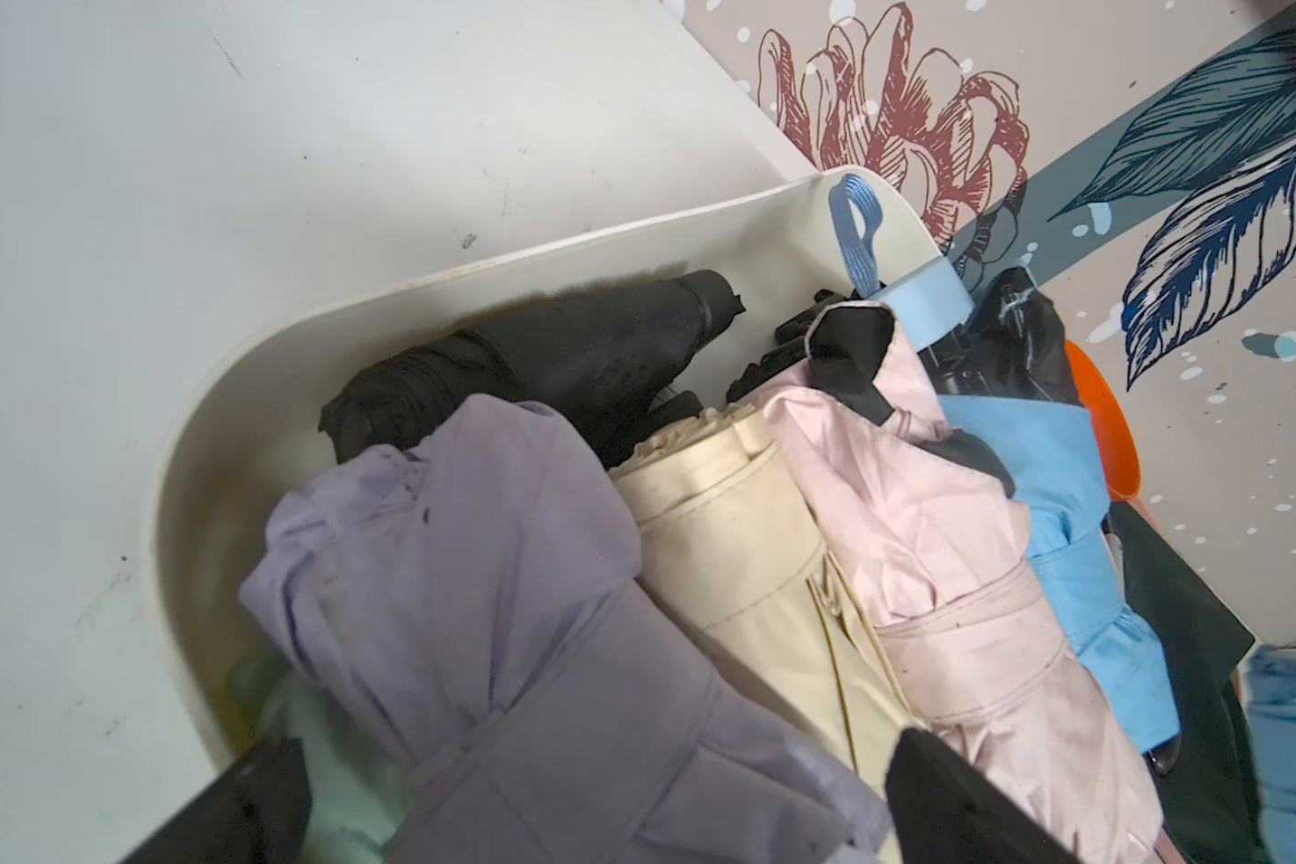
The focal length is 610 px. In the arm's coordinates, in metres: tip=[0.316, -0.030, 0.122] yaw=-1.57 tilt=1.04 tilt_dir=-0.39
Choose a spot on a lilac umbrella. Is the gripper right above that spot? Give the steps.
Lilac umbrella: at (493, 636)
Going straight down, the gripper lands at: (549, 756)
Offset right in the image ≈ -0.013 m
Offset up in the image ≈ 0.018 m
Image right, in the arm's axes = (cos(yaw), sin(yaw)) = (cos(-1.57), sin(-1.57)) = (0.001, -1.000)
Image up, in the arm's axes = (-sin(yaw), cos(yaw)) = (1.000, 0.001)
Move = offset right * image right + offset up * image up = -0.013 * (0.001, -1.000) + 0.018 * (1.000, 0.001) = (0.018, 0.013) m
Goal = tip + move = (0.316, -0.030) + (0.018, 0.013) = (0.334, -0.017) m
Length of the move = sqrt(0.018^2 + 0.013^2) = 0.022 m
Lined up (within 0.02 m)? 0.022 >= 0.02, so no
